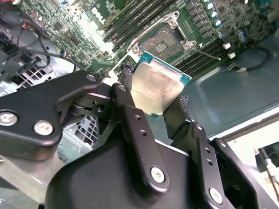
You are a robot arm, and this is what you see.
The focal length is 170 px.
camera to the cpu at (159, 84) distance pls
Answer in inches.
Roughly 5.6 inches from the viewpoint.
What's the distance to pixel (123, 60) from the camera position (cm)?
The depth is 31.0 centimetres.
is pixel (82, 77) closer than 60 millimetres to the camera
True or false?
false
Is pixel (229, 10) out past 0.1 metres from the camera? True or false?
true
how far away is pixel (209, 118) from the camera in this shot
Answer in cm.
Maybe 24.3 centimetres.
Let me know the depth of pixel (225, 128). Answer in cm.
Looks like 21.0 centimetres.
